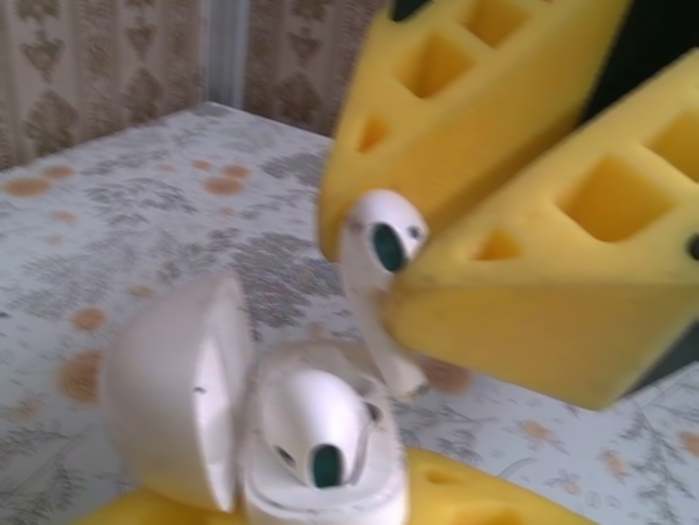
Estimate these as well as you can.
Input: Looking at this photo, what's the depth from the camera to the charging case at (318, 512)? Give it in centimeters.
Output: 6.1 cm
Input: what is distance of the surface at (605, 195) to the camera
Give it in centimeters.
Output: 7.6 cm
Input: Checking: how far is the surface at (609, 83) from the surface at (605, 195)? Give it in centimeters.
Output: 4.1 cm
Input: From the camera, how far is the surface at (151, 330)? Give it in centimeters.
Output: 6.9 cm
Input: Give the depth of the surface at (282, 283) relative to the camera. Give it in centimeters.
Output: 45.0 cm
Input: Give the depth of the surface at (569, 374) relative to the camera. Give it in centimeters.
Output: 8.1 cm
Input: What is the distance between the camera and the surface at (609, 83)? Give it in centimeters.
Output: 10.6 cm
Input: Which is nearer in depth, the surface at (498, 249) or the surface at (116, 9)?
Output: the surface at (498, 249)
